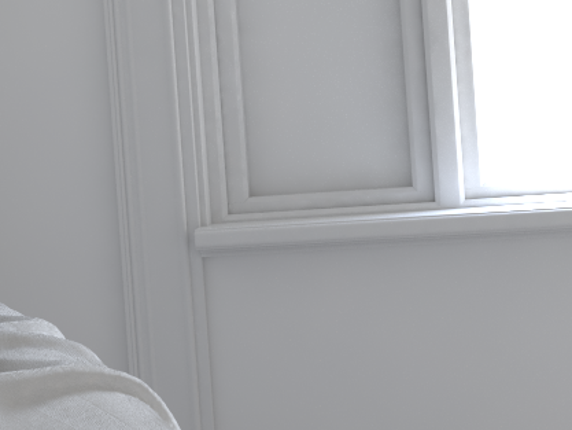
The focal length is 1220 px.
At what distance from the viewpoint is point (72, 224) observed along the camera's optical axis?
265cm

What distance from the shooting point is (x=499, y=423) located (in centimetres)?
261

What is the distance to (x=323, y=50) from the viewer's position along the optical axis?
2.74 meters

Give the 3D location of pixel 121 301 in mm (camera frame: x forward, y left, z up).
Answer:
(2651, 359, -188)

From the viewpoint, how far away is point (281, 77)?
2.75m

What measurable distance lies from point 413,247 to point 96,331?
71 cm

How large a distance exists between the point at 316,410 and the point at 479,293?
1.40ft

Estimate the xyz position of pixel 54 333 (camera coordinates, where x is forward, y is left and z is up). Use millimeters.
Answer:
(1214, 232, -118)

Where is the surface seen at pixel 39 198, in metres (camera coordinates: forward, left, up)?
(2.65, 0.54, 0.04)

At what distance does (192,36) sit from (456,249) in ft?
2.37

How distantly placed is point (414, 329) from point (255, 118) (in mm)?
589

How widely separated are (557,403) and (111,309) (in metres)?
0.97

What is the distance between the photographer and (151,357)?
2632mm

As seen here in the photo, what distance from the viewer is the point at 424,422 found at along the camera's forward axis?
263 cm

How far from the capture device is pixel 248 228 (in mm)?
2534

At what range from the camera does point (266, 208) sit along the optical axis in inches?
107

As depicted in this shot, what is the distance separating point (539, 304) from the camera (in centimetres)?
259

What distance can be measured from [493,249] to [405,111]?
37 cm
